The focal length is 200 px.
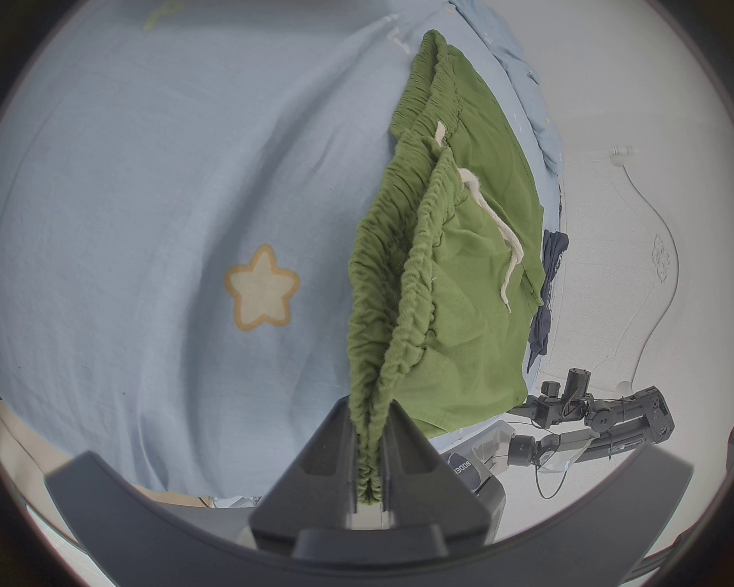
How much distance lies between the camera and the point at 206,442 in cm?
7.1

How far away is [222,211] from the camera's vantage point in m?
0.069

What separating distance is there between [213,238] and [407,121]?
0.458ft

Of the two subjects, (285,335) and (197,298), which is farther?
(285,335)

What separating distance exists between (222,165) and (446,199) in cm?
10.8

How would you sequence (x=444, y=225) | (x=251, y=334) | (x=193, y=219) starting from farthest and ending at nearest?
(x=444, y=225), (x=251, y=334), (x=193, y=219)

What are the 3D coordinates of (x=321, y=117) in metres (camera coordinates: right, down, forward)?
(-0.025, -0.096, 0.087)

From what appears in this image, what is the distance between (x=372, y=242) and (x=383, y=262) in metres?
0.011

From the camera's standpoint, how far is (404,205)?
0.096 metres

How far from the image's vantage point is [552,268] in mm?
498

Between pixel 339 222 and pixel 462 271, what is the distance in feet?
0.330

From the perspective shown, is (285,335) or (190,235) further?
(285,335)

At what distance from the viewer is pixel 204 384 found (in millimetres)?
72

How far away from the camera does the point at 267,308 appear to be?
0.088m

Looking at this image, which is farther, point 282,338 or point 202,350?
point 282,338

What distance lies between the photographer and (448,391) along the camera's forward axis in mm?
97

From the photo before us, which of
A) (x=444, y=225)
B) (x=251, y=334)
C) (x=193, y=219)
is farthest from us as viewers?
(x=444, y=225)

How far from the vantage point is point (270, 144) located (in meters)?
0.075

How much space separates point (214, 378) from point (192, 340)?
0.81 inches

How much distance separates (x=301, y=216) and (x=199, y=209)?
0.149 feet

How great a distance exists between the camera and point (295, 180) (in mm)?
87

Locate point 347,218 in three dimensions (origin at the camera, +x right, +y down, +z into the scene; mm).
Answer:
(-10, -41, 106)

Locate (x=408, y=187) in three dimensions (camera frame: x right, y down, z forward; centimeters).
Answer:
(2.2, -5.5, 9.7)
